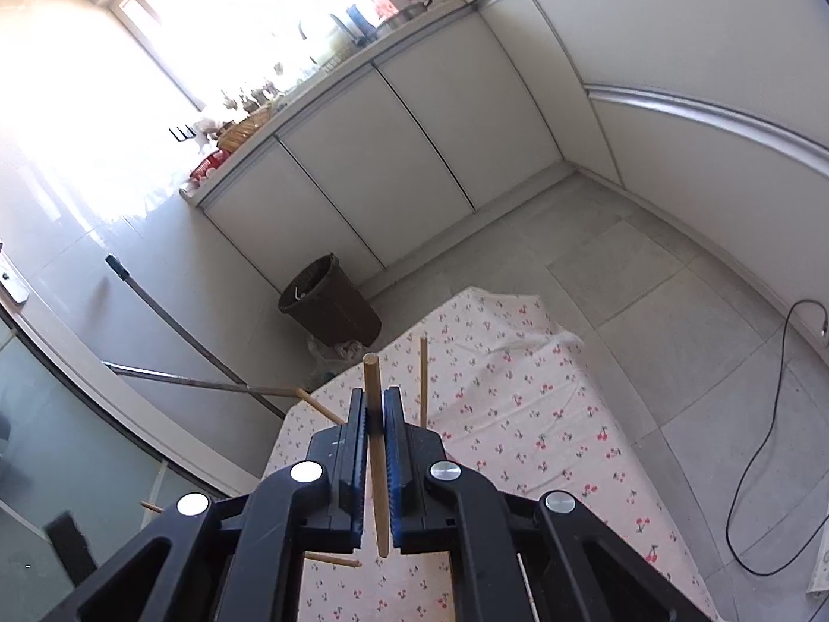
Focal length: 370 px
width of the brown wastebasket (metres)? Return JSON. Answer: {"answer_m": 0.213}
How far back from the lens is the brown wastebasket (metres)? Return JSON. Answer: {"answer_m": 1.123}
